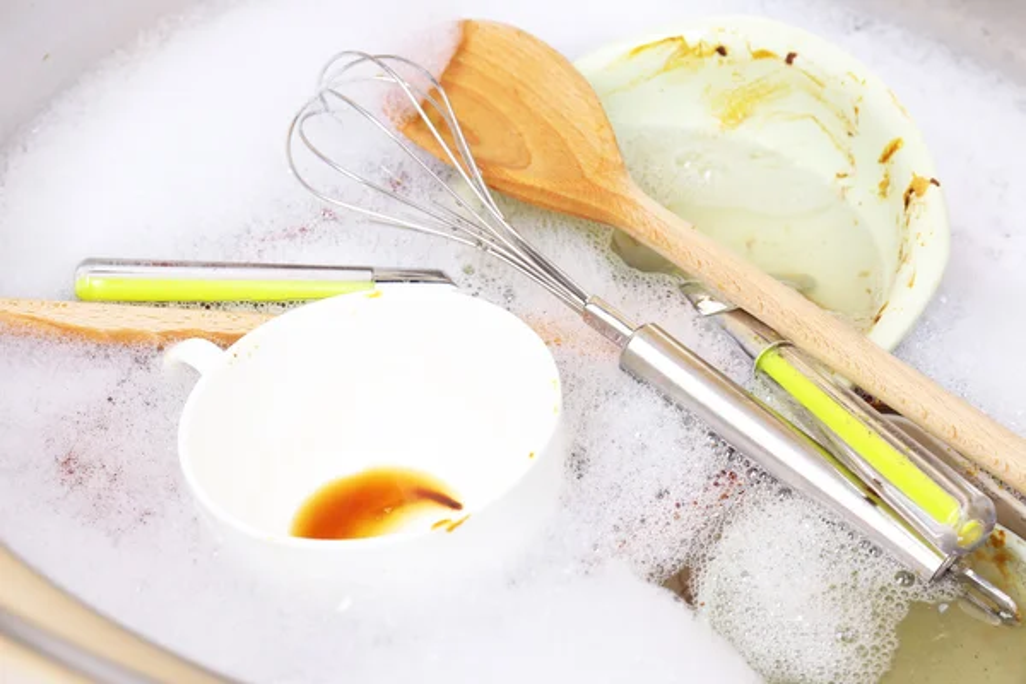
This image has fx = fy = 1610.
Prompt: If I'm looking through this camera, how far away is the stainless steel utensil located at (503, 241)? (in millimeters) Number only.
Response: 449

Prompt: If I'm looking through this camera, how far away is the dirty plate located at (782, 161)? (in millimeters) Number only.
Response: 494

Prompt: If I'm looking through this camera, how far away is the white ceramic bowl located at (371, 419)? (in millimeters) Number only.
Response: 436

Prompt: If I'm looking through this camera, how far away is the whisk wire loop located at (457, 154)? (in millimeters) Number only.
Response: 481

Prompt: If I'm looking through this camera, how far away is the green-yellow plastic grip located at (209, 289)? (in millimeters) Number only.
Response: 442

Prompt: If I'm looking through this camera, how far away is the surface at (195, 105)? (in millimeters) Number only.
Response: 506

